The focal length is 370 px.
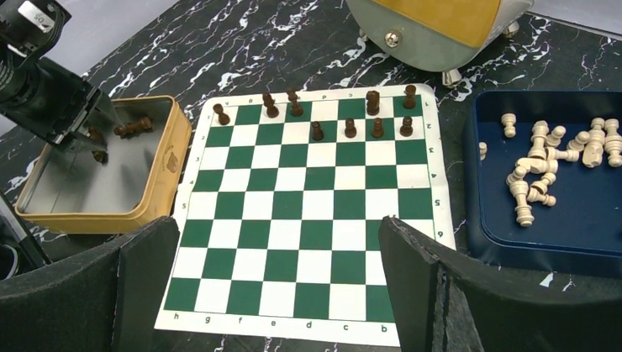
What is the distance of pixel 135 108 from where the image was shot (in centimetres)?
52.0

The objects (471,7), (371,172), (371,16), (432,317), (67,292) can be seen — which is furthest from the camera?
(371,16)

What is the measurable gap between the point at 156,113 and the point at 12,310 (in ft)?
1.677

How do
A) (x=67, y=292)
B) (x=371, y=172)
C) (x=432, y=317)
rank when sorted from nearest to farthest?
(x=67, y=292)
(x=432, y=317)
(x=371, y=172)

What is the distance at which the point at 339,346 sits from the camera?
35.3 centimetres

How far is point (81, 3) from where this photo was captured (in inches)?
24.82

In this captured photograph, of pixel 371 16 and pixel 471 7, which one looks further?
pixel 371 16

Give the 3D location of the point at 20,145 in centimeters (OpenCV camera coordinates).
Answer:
(-47.8, -5.0, 57.3)

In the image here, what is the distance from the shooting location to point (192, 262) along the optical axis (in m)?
0.421

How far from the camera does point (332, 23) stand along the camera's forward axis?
607 millimetres

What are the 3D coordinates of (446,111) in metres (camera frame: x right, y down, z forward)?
(0.176, -0.084, 0.481)

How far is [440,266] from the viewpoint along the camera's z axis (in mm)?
92

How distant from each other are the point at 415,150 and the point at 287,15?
0.351m

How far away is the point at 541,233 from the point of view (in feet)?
1.245

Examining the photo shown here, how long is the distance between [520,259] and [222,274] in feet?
1.002

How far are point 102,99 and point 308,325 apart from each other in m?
0.364

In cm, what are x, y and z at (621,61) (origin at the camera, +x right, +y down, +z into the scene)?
(39.6, -14.6, 48.1)

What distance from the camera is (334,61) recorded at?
55.9 cm

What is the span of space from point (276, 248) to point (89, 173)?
0.313 meters

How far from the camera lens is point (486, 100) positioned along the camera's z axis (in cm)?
42.8

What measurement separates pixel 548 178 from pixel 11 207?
706 mm

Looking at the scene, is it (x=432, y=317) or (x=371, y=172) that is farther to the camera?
(x=371, y=172)

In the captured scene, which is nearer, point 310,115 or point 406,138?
point 406,138
